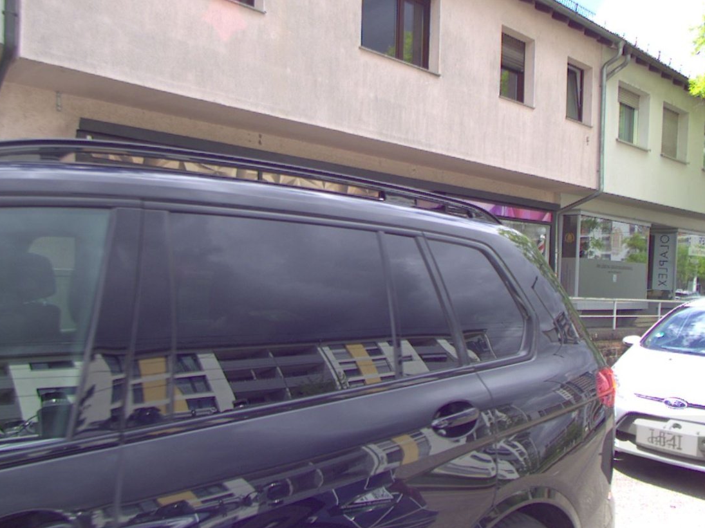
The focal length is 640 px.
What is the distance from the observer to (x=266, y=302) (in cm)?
164

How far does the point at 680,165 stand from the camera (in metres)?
17.2

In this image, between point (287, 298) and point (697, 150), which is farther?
point (697, 150)

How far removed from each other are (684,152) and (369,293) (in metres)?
18.3

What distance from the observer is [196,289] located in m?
1.46

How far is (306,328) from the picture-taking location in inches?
94.4

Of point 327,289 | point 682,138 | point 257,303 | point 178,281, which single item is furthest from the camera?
point 682,138

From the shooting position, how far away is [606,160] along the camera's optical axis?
47.7ft

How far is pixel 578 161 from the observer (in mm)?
13800

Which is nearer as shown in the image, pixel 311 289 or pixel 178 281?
pixel 178 281

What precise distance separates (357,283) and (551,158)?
11.9m

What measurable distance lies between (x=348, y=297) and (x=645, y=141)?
16210 millimetres

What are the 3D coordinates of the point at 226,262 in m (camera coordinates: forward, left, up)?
(1.60, 0.32, 0.00)

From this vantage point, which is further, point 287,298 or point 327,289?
point 327,289

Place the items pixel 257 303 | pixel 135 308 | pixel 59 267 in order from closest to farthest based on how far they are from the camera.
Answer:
pixel 135 308, pixel 257 303, pixel 59 267

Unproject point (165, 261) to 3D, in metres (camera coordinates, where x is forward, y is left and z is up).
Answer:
(1.71, 0.51, 0.00)

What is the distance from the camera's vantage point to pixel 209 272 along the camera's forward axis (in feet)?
5.29

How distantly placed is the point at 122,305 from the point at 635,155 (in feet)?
52.8

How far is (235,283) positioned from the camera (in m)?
1.64

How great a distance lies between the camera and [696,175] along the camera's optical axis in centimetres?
1797

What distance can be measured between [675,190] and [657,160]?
126 centimetres

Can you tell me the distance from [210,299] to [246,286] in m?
0.17

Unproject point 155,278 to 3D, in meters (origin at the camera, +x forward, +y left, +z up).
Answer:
(1.45, 0.45, -0.03)
